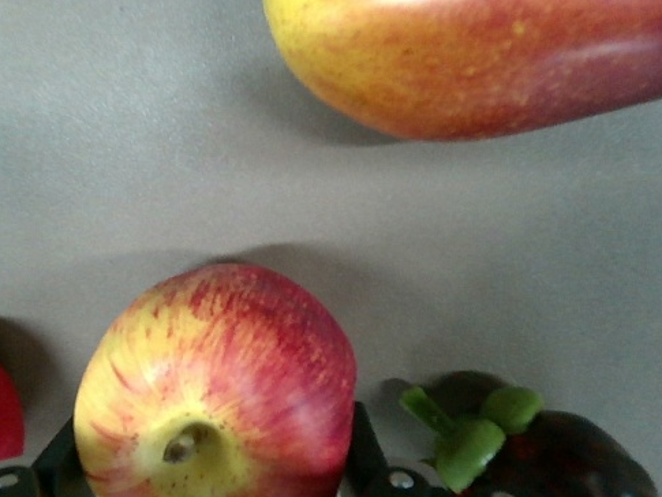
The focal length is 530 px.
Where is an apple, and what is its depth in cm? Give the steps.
Position in the image: (214, 407)
Edge pixels: (77, 402), (351, 424)
Size in the image = √((351 - 77)² + (424 - 402)²) = 275 px
Actual size ≈ 6.7 cm
Depth = focal length · actual size / size in the image = 530 · 6.7 / 275 = 12.9 cm
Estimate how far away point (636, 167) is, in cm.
15.3
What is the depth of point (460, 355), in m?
0.173
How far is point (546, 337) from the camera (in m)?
0.169
